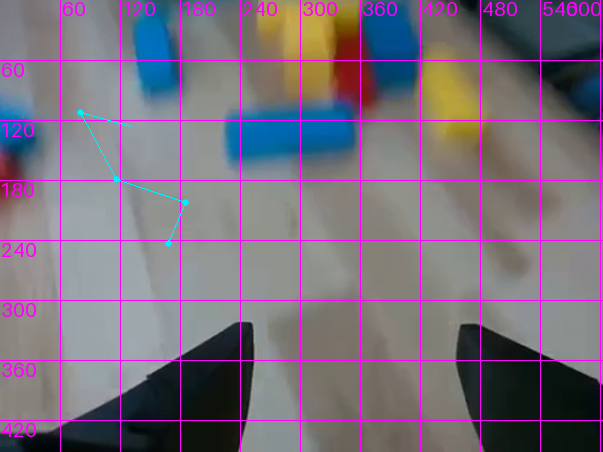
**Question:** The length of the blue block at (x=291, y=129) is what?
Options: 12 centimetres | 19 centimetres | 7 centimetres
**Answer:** 7 centimetres

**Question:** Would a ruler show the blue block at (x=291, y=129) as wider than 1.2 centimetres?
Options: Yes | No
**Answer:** Yes

